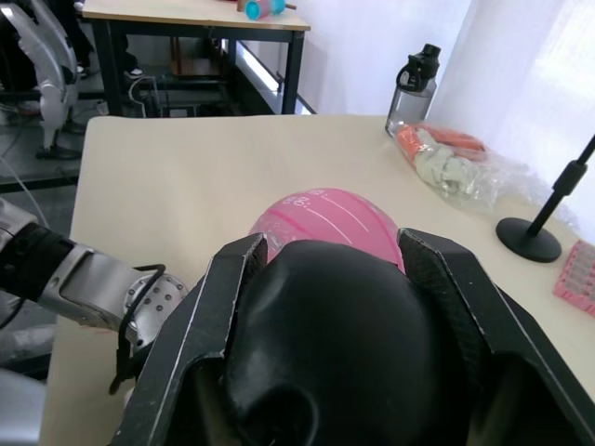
What's the depth to the surface at [448, 354]? 61 millimetres
Estimate the camera's range to the surface at [30, 216]. 318 millimetres
Which has the lower depth value, the surface at [28, 239] or the surface at [456, 294]? the surface at [456, 294]
Which one is closer up, the surface at [561, 79] or the surface at [385, 223]? the surface at [385, 223]
The surface at [456, 294] from the surface at [561, 79], distance? 858 millimetres
distance from the surface at [385, 223] to the surface at [30, 216]? 320 millimetres
How far is it from the surface at [448, 354] over to the surface at [28, 239]? 348 millimetres
